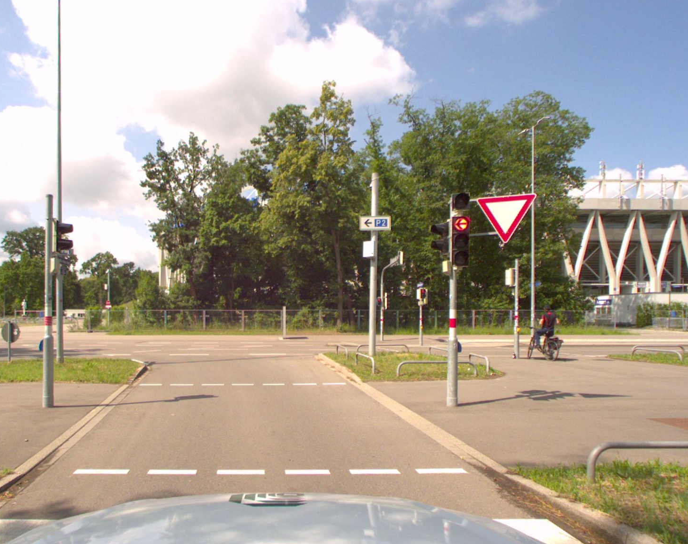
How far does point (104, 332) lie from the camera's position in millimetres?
38643

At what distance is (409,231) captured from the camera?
5532cm

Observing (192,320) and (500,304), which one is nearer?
(192,320)

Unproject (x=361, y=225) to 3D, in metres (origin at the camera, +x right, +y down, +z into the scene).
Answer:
(0.43, -1.50, 15.89)

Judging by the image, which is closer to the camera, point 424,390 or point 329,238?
point 424,390

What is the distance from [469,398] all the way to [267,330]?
33552 millimetres

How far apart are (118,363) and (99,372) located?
1.74 m

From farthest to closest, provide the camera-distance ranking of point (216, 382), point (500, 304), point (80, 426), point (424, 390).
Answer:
point (500, 304)
point (216, 382)
point (424, 390)
point (80, 426)

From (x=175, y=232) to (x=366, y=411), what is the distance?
3727cm

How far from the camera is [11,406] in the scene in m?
6.49

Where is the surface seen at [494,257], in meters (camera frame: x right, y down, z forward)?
(14.25, -1.20, 49.35)

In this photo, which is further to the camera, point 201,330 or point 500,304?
point 500,304

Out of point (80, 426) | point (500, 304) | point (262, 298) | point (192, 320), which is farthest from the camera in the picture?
point (262, 298)

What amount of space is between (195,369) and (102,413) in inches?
229

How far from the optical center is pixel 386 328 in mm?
42631

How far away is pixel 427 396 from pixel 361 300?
114 ft

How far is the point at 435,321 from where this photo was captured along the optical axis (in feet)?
145

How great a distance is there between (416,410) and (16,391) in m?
7.62

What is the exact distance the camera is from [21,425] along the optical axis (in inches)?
217

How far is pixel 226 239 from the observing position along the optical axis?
40647 mm

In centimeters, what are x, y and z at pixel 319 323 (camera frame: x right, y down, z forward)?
(-252, 469, 4239)

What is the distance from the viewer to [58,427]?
5.54m

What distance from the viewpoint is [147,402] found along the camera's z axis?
7530 millimetres
